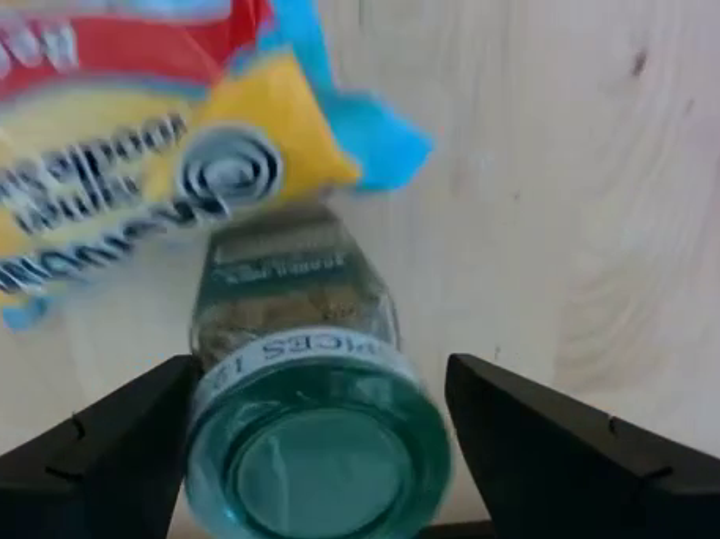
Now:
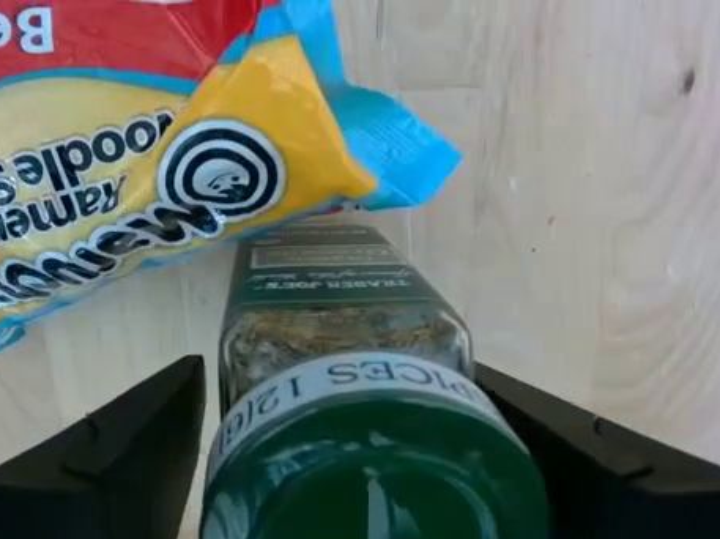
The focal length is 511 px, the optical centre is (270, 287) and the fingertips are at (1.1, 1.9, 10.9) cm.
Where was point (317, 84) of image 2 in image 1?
[310, 91]
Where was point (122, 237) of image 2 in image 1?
[143, 225]
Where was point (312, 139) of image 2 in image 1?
[307, 138]
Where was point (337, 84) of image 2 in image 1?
[328, 91]
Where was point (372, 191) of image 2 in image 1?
[357, 178]
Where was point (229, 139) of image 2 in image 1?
[236, 140]
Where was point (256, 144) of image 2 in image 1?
[258, 144]
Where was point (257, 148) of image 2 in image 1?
[260, 148]
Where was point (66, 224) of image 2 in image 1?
[94, 216]
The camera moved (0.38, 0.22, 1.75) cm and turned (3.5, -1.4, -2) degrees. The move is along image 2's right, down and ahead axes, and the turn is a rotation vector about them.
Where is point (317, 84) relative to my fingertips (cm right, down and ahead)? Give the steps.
In image 1: (310, 91)
Lens distortion: small
Without the rotation = (310, 91) rotated by (-3.5, 1.4, 2) degrees = (328, 127)
Shift in y = 127 - 84 = 43 px
Pixels from centre = 127 - 287 = -160 px
Depth = (focal length * move down - pixels from centre * move ahead) / shift = (511 * 0.22 - (-160) * 1.75) / 43 = (112.42 - (-280)) / 43 = 392.42 / 43 = 9.1 cm
Right of the camera = (x - centre x) * depth / focal length = (317 - 270) * 9.1 / 511 = 0.8 cm
Down from the camera = (y - centre y) * depth / focal length = (84 - 287) * 9.1 / 511 = -3.6 cm
From the fingertips = (right, down, depth) - fingertips = (0.8, -3.6, 9.1) - (1.1, 1.9, 10.9) = (-0.3, -5.5, -1.8) cm
Between the fingers? no
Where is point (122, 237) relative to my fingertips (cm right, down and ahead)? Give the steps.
In image 1: (143, 225)
Lens distortion: small
Without the rotation = (143, 225) rotated by (-3.5, 1.4, 2) degrees = (159, 253)
Shift in x = 159 - 122 = 37 px
Pixels from centre = 159 - 270 = -111 px
Depth = (focal length * move right - pixels from centre * move ahead) / shift = (511 * 0.38 - (-111) * 1.75) / 37 = (194.18 - (-194.25)) / 37 = 388.43 / 37 = 10.5 cm
Right of the camera = (x - centre x) * depth / focal length = (122 - 270) * 10.5 / 511 = -3.0 cm
Down from the camera = (y - centre y) * depth / focal length = (237 - 287) * 10.5 / 511 = -1.0 cm
From the fingertips = (right, down, depth) - fingertips = (-3.0, -1.0, 10.5) - (1.1, 1.9, 10.9) = (-4.1, -2.9, -0.4) cm
Between the fingers? no
